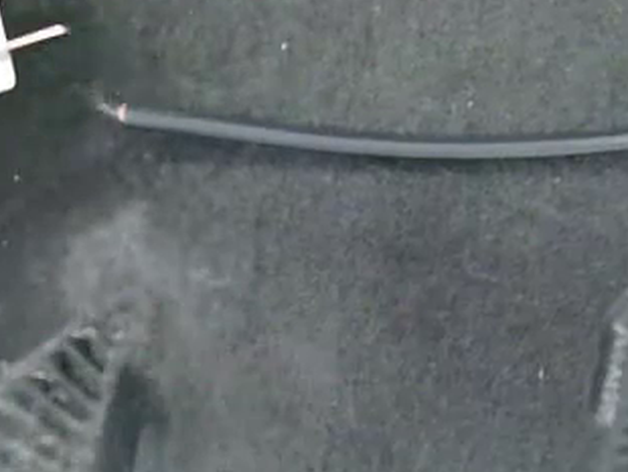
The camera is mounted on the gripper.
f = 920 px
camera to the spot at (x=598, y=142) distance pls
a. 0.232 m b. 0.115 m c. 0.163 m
c
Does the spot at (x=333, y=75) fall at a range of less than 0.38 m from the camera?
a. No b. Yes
b
